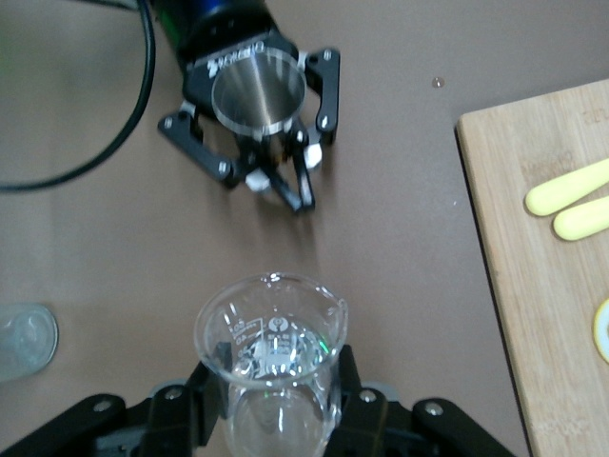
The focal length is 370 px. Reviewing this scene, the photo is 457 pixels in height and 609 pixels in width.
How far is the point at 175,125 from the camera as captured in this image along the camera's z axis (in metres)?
0.221

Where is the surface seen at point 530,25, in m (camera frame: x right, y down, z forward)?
(0.183, -0.167, 0.298)

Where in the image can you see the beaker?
(273, 348)

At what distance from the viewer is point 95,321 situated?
360 mm

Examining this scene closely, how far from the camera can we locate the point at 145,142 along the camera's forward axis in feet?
1.215

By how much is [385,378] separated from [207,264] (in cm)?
18.3

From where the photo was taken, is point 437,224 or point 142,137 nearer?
point 437,224

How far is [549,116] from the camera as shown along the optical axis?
0.272 metres

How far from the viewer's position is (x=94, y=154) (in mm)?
382

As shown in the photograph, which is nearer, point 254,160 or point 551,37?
point 254,160

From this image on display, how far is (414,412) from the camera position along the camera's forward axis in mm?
108

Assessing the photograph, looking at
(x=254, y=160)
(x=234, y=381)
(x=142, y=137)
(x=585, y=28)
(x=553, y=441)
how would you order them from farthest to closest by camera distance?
(x=142, y=137) → (x=585, y=28) → (x=553, y=441) → (x=254, y=160) → (x=234, y=381)

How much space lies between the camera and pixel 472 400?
0.278m

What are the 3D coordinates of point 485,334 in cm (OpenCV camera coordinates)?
(13.7, 8.0, 28.1)

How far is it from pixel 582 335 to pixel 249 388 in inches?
9.65

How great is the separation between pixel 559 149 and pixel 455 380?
0.190 meters

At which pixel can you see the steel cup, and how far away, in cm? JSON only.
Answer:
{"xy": [258, 90], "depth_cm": 19.9}

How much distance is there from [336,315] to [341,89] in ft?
0.760

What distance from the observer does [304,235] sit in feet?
1.056
